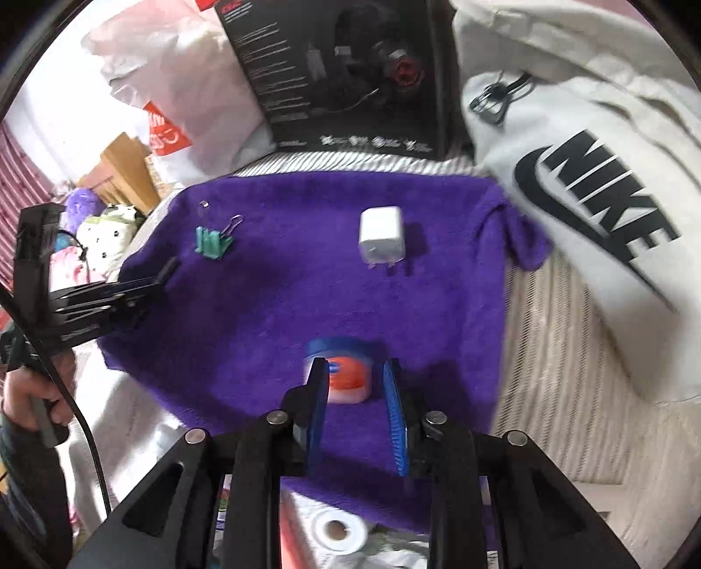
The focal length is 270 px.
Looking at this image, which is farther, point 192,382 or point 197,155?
point 197,155

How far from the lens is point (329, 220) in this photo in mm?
215

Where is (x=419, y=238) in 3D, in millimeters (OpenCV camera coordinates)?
(45, -42, 187)

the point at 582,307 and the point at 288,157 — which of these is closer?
the point at 582,307

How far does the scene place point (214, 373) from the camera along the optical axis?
171 millimetres

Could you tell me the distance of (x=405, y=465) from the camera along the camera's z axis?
66 millimetres

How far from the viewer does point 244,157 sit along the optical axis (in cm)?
30.1

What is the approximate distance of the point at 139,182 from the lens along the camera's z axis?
0.58 m

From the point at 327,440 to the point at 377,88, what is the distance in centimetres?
27.9

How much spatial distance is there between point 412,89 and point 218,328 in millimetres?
259

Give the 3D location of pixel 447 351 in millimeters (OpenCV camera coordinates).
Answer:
(53, 31, 146)

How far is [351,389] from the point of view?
134 mm

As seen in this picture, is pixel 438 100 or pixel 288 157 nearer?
pixel 438 100

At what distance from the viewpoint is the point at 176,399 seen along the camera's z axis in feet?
0.47

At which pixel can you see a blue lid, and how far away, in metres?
(340, 346), 0.135 metres

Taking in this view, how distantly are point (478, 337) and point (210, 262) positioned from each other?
0.23 m

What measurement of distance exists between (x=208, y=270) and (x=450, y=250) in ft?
0.68

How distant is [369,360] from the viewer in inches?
5.44
